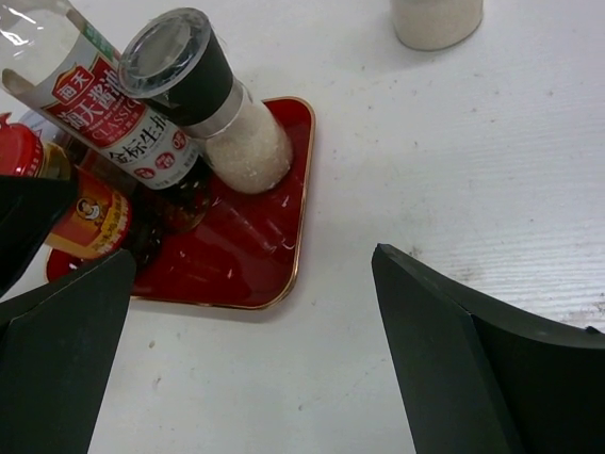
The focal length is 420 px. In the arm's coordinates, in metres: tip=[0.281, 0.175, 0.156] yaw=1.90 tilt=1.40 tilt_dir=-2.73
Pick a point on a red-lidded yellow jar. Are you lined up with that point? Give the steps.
Red-lidded yellow jar: at (99, 225)
Going straight down, the gripper lands at: (354, 331)
Offset right in the image ~ -0.149 m
Offset up in the image ~ 0.072 m
Image right, in the arm's axes = (cos(yaw), sin(yaw)) = (cos(1.90), sin(1.90)) = (-0.323, 0.946)
Image up, in the arm's axes = (-sin(yaw), cos(yaw)) = (-0.946, -0.323)
Move = offset right * image right + offset up * image up = -0.149 * (-0.323, 0.946) + 0.072 * (-0.946, -0.323) = (-0.020, -0.164) m
Goal = tip + move = (0.281, 0.175) + (-0.020, -0.164) = (0.261, 0.011) m
Length of the move = sqrt((-0.020)**2 + (-0.164)**2) = 0.165 m
Lined up (within 0.02 m)? 0.165 >= 0.02, so no
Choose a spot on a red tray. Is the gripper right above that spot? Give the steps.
Red tray: at (236, 261)
Going straight down, the gripper lands at: (354, 331)
Offset right in the image ~ -0.081 m
Offset up in the image ~ 0.058 m
Image right, in the arm's axes = (cos(yaw), sin(yaw)) = (cos(1.90), sin(1.90)) = (-0.323, 0.946)
Image up, in the arm's axes = (-sin(yaw), cos(yaw)) = (-0.946, -0.323)
Move = offset right * image right + offset up * image up = -0.081 * (-0.323, 0.946) + 0.058 * (-0.946, -0.323) = (-0.029, -0.095) m
Goal = tip + move = (0.281, 0.175) + (-0.029, -0.095) = (0.252, 0.080) m
Length of the move = sqrt((-0.029)**2 + (-0.095)**2) = 0.099 m
Lined up (within 0.02 m)? 0.099 >= 0.02, so no
